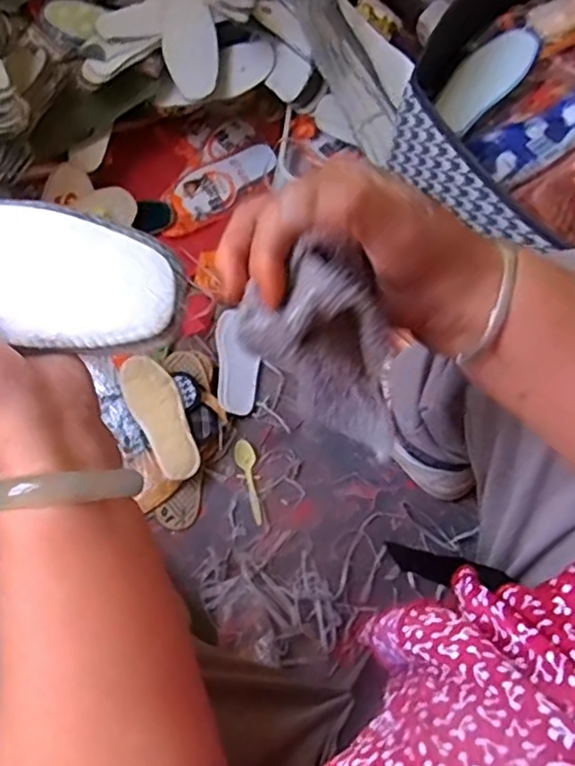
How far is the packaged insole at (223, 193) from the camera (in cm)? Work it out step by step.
Edge pixels: (163, 234), (276, 162)
Real size across the line of sight ≈ 19.6 cm
Apparent size = √((276 - 163)² + (234 - 162)²) = 134 px
Focal length ≈ 650 px
Distance from the camera = focal length · real size / apparent size = 650 · 19.6 / 134 = 95.1 cm
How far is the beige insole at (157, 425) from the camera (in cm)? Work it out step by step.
Edge pixels: (131, 356), (191, 477)
Real size across the line of sight ≈ 16.8 cm
Apparent size = √((191 - 131)² + (477 - 356)²) = 135 px
Distance from the camera = focal length · real size / apparent size = 650 · 16.8 / 135 = 80.9 cm
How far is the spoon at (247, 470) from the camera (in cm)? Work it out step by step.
Edge pixels: (236, 441), (263, 523)
Real size across the line of sight ≈ 10.8 cm
Apparent size = √((263 - 236)² + (523 - 441)²) = 86 px
Distance from the camera = focal length · real size / apparent size = 650 · 10.8 / 86 = 81.6 cm
